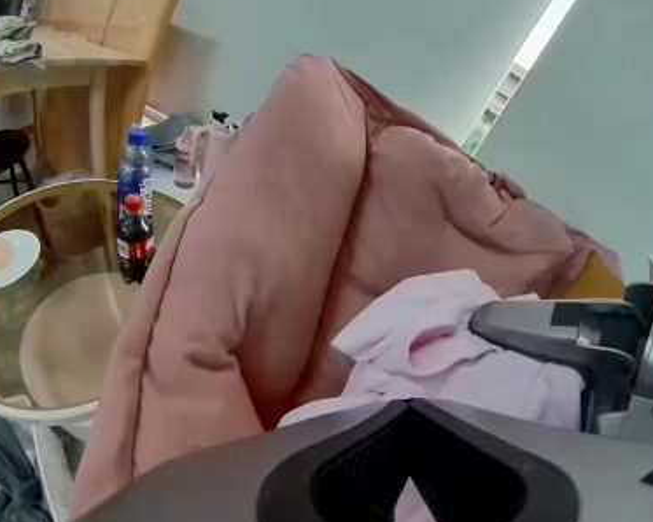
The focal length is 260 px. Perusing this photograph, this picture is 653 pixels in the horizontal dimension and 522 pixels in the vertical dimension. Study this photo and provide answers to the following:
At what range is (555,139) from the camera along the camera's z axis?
0.405 meters

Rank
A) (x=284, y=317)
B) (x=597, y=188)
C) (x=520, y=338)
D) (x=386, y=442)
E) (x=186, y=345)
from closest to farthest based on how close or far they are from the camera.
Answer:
(x=386, y=442) → (x=520, y=338) → (x=186, y=345) → (x=284, y=317) → (x=597, y=188)

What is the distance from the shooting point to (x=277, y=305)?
0.778ft

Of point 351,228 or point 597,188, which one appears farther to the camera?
point 597,188

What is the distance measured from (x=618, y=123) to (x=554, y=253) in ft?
1.329

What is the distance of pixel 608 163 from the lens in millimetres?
357

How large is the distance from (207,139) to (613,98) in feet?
3.186

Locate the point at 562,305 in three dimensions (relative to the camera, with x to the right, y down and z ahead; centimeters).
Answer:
(12.9, 2.4, 10.7)

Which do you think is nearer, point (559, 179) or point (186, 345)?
point (186, 345)

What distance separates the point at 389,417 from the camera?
0.279 ft

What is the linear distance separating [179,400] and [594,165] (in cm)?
77.9

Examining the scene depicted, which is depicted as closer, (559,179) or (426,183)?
(426,183)

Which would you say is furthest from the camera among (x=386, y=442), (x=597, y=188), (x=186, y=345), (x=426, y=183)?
(x=597, y=188)

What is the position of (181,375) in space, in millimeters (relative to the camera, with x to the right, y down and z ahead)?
(-104, 76, 173)

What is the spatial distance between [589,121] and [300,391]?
29.46 inches

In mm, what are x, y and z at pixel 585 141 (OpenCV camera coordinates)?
(538, -282, 370)

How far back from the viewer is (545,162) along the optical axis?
433mm

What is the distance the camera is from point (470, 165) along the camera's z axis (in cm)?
30.3

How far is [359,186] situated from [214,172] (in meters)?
0.163

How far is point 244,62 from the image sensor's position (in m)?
0.735

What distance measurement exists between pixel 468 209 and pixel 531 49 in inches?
19.64

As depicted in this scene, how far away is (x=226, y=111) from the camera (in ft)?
2.710

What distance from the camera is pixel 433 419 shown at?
78mm
